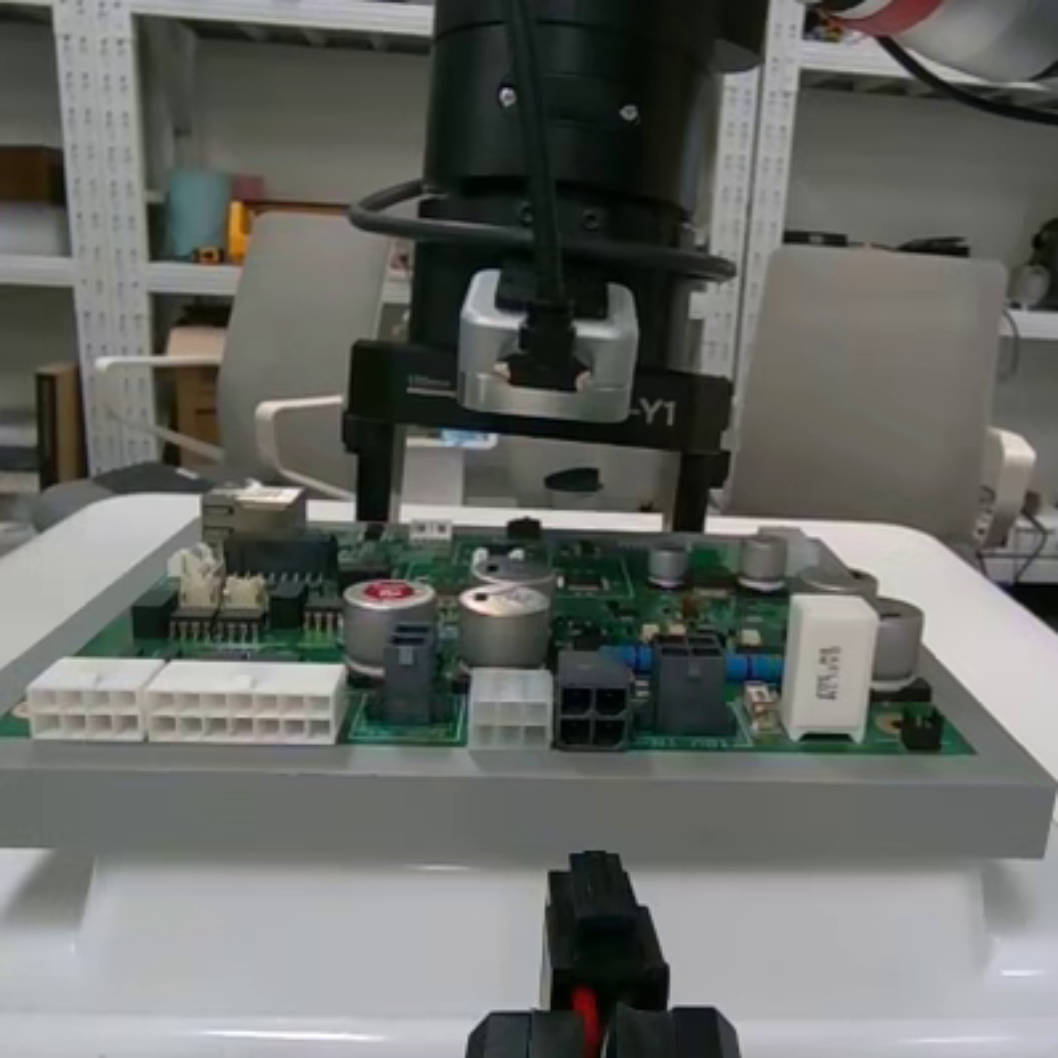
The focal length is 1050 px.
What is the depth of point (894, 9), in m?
0.354
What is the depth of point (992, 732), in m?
0.195
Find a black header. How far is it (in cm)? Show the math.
Pixel: (596, 713)
Edges: (554, 699), (631, 699)
Apparent size = 631 - 554 = 77 px
Physical size: about 1.4 cm
Distance = focal length * physical size / apparent size = 1050 * 1.4 / 77 = 19.1 cm
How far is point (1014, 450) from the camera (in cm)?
164.0
